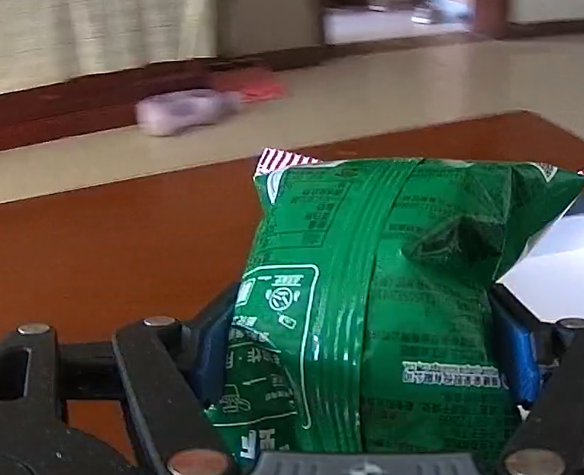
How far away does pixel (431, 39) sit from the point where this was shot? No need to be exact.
264 centimeters

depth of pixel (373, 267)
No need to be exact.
11 centimeters

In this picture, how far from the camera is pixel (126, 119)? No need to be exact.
186 centimeters

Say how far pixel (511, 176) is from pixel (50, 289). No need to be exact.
31 centimeters

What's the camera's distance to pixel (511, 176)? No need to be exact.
13 centimeters

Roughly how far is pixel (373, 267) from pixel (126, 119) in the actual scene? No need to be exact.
189 centimeters

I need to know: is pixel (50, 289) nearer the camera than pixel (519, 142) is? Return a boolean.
True

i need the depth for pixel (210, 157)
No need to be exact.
160 centimeters

